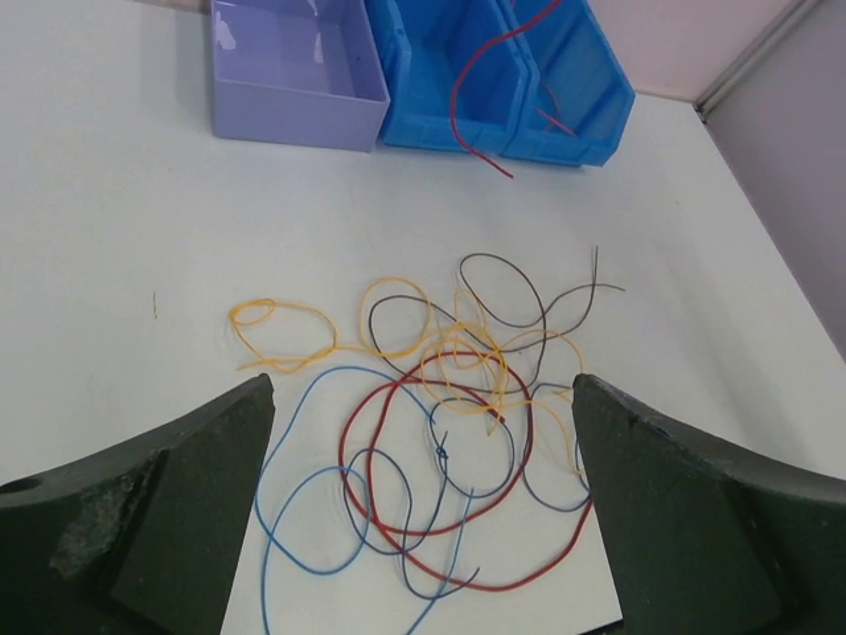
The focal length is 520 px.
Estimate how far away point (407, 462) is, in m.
0.434
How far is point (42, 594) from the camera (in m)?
0.063
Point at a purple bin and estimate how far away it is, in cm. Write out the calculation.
Position in the image: (298, 69)
Opposite edges: (214, 75), (382, 75)
Span in pixels = 382 - 214 = 168 px
Physical span ≈ 18.4 cm
Depth = focal length * physical span / span in pixels = 520 * 18.4 / 168 = 57.0 cm
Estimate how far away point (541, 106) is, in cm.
74.7
